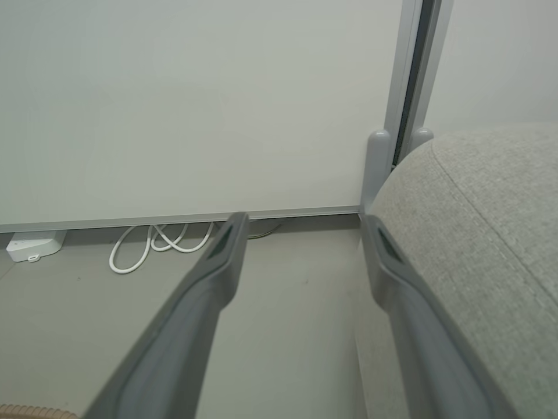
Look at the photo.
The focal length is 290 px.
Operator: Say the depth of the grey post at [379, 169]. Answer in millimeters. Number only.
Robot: 521
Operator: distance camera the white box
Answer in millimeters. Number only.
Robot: 617
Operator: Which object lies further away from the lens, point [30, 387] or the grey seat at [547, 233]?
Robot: point [30, 387]
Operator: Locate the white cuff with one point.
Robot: not in frame
